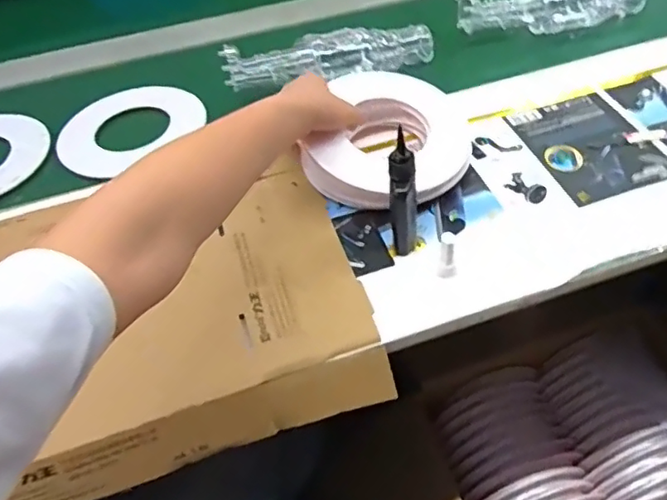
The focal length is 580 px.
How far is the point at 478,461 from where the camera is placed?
839 millimetres

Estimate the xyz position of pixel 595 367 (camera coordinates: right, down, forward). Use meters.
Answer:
(0.411, 0.183, 0.881)

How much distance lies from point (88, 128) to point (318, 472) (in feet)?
1.959

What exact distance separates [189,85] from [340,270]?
1.868 feet

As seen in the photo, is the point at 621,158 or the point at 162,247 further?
the point at 621,158

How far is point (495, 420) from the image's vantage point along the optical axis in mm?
857

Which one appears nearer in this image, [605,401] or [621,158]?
[621,158]

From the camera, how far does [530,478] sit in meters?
0.794

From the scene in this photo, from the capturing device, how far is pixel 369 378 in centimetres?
53.1

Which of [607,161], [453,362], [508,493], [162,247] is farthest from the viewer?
[453,362]

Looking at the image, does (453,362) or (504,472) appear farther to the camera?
(453,362)

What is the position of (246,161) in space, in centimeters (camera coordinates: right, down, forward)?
(-7.3, -7.6, 49.6)

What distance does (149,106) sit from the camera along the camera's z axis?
2.723 feet

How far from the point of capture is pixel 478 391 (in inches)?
35.25

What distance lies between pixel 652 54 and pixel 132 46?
806 mm

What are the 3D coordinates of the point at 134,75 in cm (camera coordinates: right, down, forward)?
(-32.3, -28.6, 95.8)

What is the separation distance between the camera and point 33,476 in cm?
50.0

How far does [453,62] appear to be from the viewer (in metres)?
0.891

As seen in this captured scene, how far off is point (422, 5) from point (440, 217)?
51.4 centimetres

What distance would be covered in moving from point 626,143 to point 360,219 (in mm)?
346

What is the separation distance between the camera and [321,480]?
874 millimetres

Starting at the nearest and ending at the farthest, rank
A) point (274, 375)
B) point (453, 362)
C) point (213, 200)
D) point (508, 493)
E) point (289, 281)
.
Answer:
point (213, 200), point (274, 375), point (289, 281), point (508, 493), point (453, 362)

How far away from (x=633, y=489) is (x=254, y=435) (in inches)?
23.13
